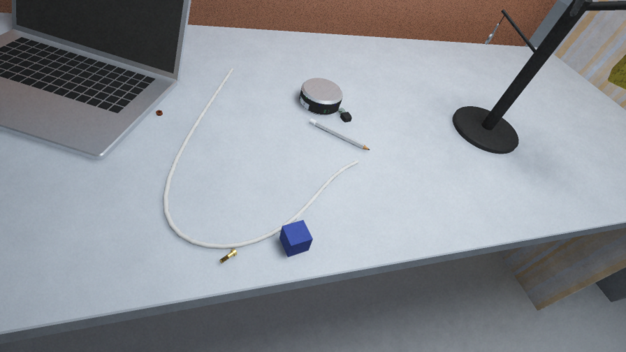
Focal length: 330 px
**Question:** From where this photo was taken, how far away is the can located at (321, 96)? Roughly is fine.
**Answer:** about 639 millimeters

**Question:** From where this photo was taken, how far away is the plug located at (344, 115)? Roughly is fine.
**Answer:** about 653 millimeters

**Question:** From where this photo was taken, how far away is the pencil located at (338, 134)? Roughly is fine.
**Answer:** about 617 millimeters

**Question:** From where this photo was taken, how far away is the point at (265, 126)? Roughly is fine.
**Answer:** about 605 millimeters

**Question:** From where this photo was taken, how far away is the point at (314, 177)? Roughly is fine.
**Answer:** about 548 millimeters

